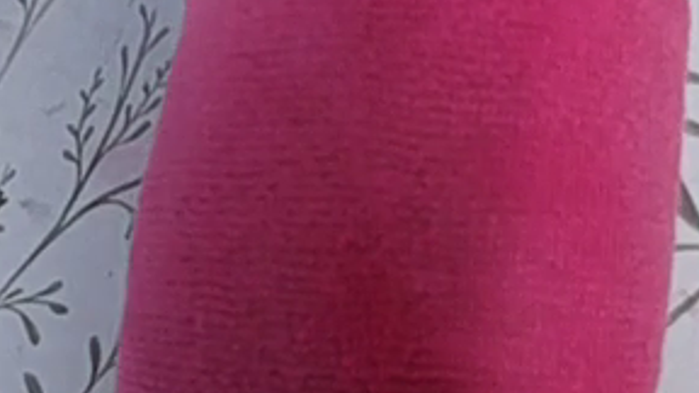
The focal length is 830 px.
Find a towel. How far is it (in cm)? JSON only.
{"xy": [401, 272], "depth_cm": 6.9}
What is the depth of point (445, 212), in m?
0.07
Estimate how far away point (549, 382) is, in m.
0.07
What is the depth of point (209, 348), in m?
0.07
